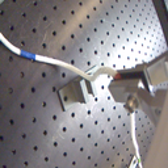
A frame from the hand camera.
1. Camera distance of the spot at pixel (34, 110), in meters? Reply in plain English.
The z-distance from the camera to the spot at pixel (34, 110) is 0.204 meters.
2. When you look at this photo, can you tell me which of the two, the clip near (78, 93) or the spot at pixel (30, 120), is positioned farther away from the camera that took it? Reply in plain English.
Between the clip near (78, 93) and the spot at pixel (30, 120), the one lying at greater depth is the clip near (78, 93).
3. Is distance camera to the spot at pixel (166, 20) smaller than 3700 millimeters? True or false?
true
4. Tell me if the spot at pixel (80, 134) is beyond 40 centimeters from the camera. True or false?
false
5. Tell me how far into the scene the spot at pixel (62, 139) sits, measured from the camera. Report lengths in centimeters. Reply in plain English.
Relative to the camera, the spot at pixel (62, 139) sits at a depth of 23.2 centimeters.
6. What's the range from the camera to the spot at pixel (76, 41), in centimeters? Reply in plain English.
From the lens, the spot at pixel (76, 41) is about 24.6 centimeters away.
